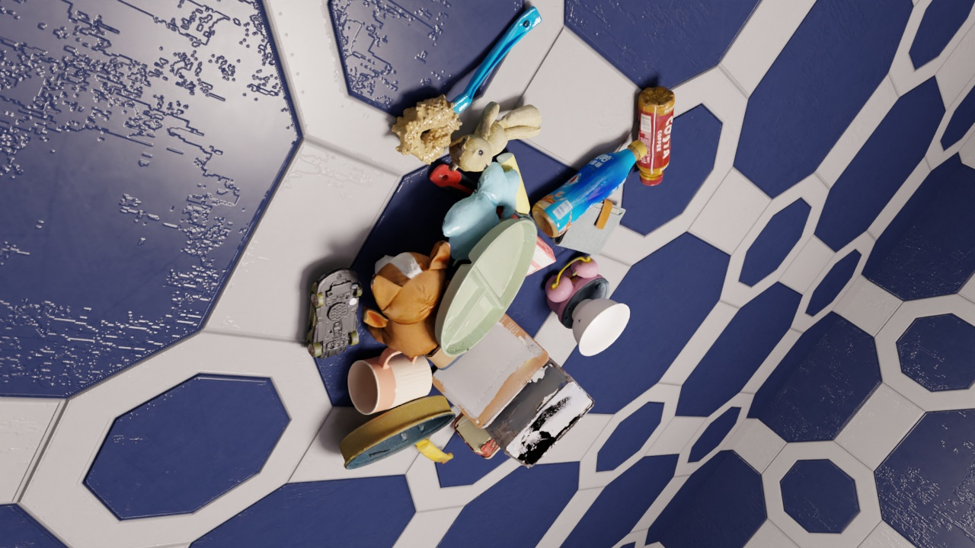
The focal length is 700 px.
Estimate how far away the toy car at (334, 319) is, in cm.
95.6
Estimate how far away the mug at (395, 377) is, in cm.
108.1
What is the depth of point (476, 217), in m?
0.953
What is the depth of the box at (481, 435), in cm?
134.5
